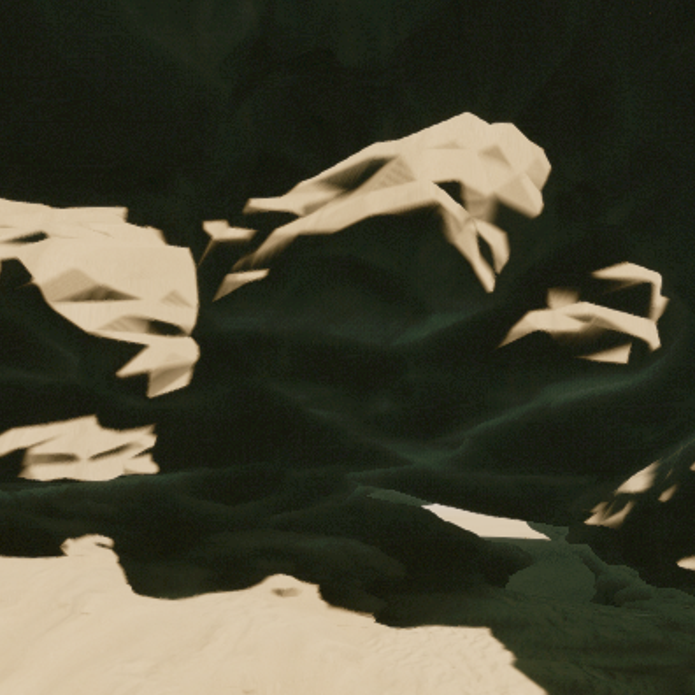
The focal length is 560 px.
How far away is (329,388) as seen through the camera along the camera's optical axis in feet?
47.6

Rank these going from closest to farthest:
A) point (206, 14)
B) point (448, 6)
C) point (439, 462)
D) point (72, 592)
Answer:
point (72, 592), point (448, 6), point (206, 14), point (439, 462)

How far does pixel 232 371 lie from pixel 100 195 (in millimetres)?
5773

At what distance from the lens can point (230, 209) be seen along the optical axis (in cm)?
1353

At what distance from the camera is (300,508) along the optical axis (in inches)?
696

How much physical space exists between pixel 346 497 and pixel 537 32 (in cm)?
1438

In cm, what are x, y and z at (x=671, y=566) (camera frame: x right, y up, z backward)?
(612, -418, -1111)

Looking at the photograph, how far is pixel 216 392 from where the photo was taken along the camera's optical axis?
45.8ft

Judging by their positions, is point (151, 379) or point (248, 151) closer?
point (151, 379)

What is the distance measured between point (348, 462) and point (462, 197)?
9.14m

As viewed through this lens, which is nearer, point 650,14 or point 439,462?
point 650,14

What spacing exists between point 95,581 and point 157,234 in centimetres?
805

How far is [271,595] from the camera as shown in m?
13.4

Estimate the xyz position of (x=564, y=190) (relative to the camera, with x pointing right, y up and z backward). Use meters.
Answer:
(4.46, 3.26, -12.24)

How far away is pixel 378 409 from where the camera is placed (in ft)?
50.1

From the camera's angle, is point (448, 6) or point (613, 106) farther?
point (448, 6)

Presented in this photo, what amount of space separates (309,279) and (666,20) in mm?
8286

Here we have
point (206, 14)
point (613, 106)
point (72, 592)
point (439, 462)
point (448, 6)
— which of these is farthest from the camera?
point (439, 462)

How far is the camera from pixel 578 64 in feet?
39.3

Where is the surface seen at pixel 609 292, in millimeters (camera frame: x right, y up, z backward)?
(5371, 1121, -12154)

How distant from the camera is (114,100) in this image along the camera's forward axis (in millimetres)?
15913

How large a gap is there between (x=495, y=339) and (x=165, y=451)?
813 centimetres

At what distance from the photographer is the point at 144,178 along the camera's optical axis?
50.7 ft
